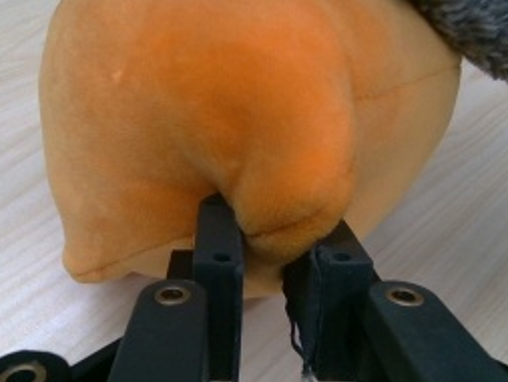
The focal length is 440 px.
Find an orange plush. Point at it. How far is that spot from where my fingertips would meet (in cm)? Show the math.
Where the fingertips would meet: pixel (262, 236), depth ≈ 11.4 cm
Orange plush: pixel (249, 81), depth ≈ 7.0 cm
Forward = object depth − fingertip depth = 7.0 − 11.4 = -4.4 cm
Right of the fingertips ≈ -0.6 cm
Down from the fingertips ≈ -2.8 cm
Straight-line distance = √(forward² + right² + down²) = √((-4.4)² + (-0.6)² + (-2.8)²) = 5.2 cm
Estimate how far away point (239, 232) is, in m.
0.080
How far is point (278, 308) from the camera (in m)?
0.165
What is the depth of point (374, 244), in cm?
18.4
